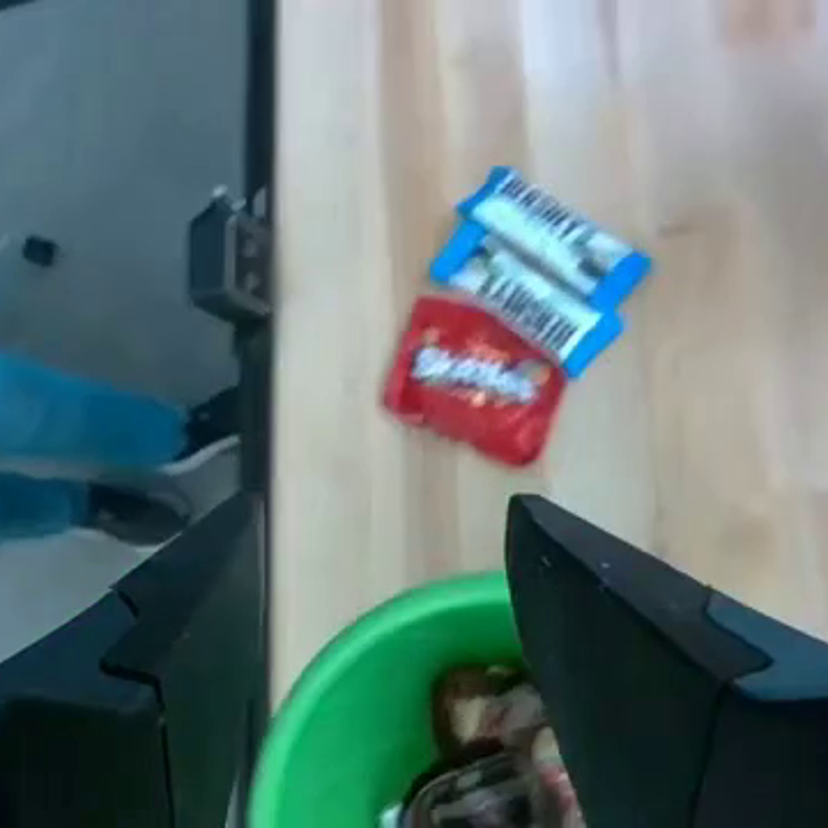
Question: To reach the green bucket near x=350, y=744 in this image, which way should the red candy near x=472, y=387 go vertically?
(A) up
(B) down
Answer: B

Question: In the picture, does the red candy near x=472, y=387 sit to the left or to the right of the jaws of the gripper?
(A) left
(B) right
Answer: B

